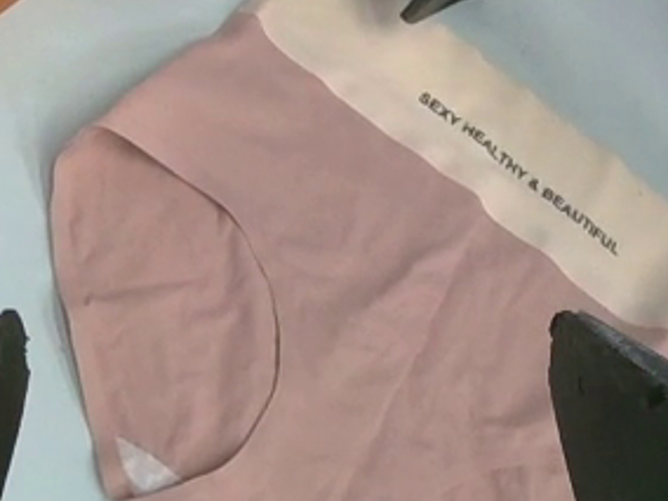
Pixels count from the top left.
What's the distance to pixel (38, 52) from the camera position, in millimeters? 392 mm
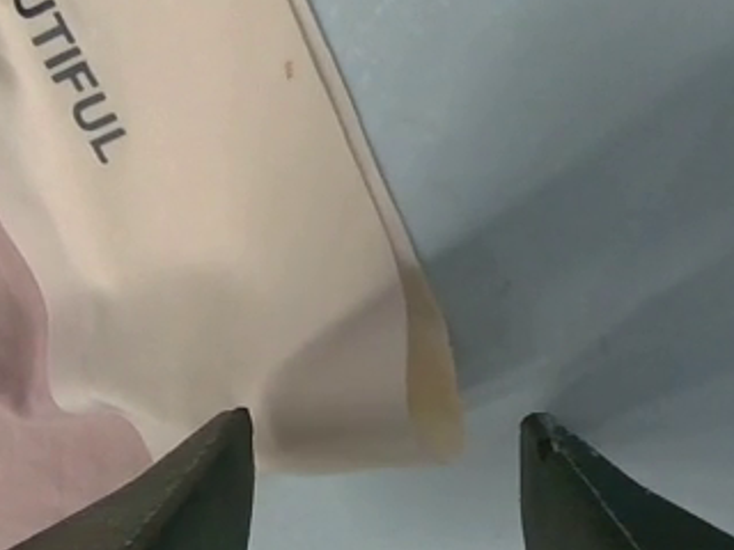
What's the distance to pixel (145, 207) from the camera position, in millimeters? 163 mm
